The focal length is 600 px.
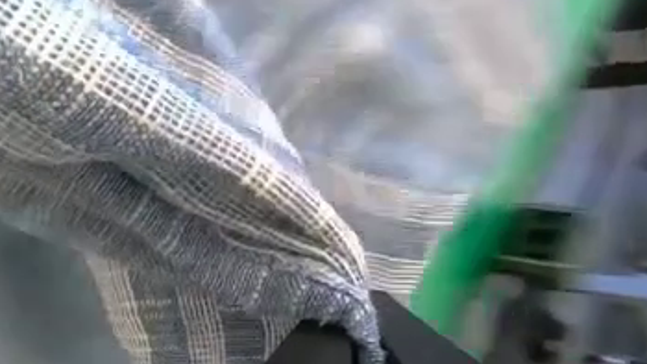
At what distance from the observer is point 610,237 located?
2450 mm

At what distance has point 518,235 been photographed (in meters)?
0.38

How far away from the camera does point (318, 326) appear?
88 mm

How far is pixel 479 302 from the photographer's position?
14.67 inches

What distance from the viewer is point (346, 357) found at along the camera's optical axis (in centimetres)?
7.8

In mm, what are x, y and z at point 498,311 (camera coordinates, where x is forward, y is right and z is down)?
(374, 107, 80)

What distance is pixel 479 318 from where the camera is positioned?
14.54 inches

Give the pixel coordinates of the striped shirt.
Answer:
(54, 117)

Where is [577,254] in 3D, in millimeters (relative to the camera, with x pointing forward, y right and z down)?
(362, 149, 43)

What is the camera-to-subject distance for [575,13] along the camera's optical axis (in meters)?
0.42

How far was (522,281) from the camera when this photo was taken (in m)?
0.37
